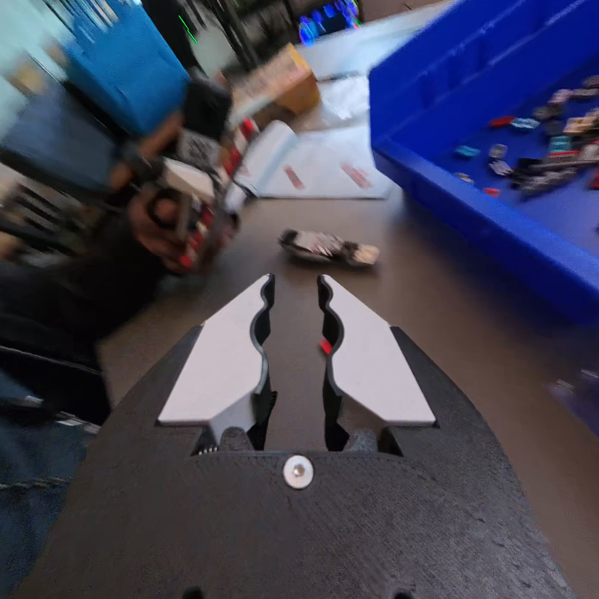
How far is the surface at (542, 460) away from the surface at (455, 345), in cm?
~6.7 cm

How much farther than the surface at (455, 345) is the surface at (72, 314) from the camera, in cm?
~15.8 cm

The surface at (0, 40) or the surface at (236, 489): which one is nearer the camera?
The surface at (236, 489)

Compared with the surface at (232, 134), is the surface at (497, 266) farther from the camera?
No

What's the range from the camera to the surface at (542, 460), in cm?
~12.6 cm

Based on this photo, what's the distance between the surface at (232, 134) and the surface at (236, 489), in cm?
~54.1 cm

